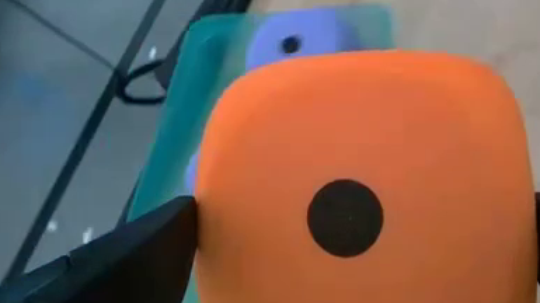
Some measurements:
Along the camera's viewing axis, pixel <163, 234> is 91 mm out.
Of pixel <298, 20> and pixel <372, 181>, the one in front from the camera's view is pixel <372, 181>.
The real-world distance between pixel <163, 234> and pixel <298, 20> is approximately 280 mm.
From the camera's viewpoint, the farther of pixel <9, 188> and pixel <493, 51> is pixel <9, 188>.
